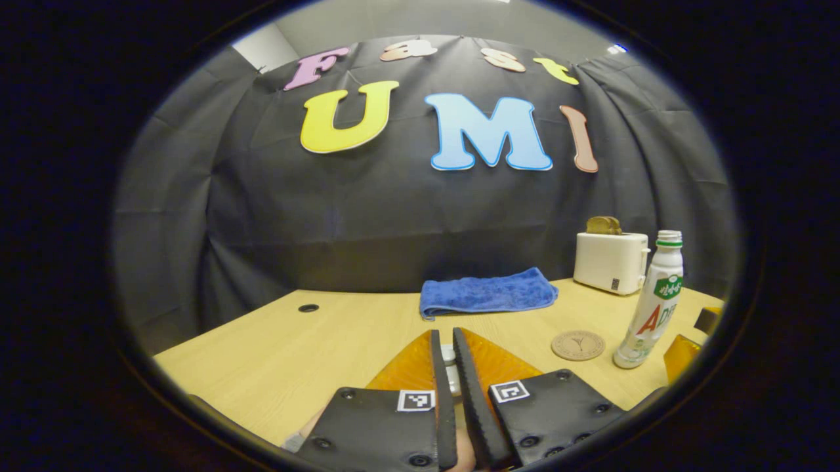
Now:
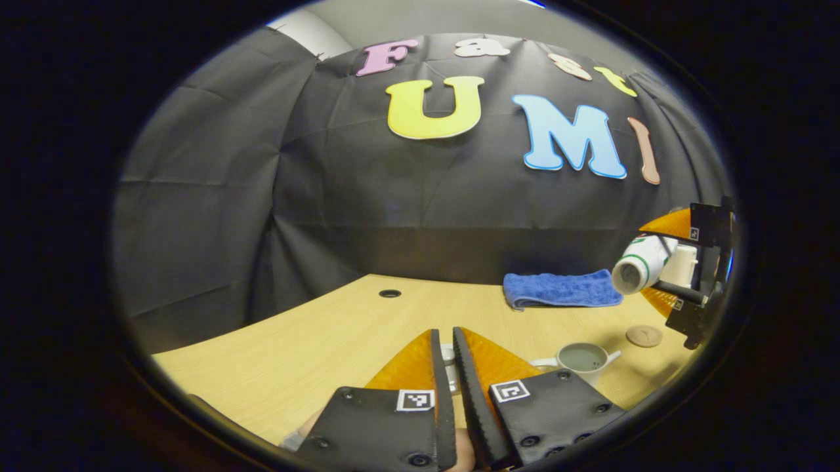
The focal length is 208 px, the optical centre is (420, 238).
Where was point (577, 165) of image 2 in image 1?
[492, 161]
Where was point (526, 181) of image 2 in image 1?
[435, 184]
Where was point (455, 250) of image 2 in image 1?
[368, 260]
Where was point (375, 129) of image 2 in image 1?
[290, 145]
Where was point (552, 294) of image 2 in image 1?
[466, 301]
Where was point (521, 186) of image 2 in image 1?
[430, 190]
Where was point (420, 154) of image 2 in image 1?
[330, 167]
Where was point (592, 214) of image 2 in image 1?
[514, 210]
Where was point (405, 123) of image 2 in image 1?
[315, 137]
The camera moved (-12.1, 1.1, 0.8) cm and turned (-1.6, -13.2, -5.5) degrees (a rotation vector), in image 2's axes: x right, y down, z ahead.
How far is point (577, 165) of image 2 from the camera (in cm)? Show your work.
Same point in image 1: (492, 161)
Lens distortion: too large to triangulate
Depth ≈ 45.8 cm
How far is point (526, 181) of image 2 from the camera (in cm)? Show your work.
Same point in image 1: (435, 184)
Lens distortion: too large to triangulate
Depth ≈ 52.1 cm
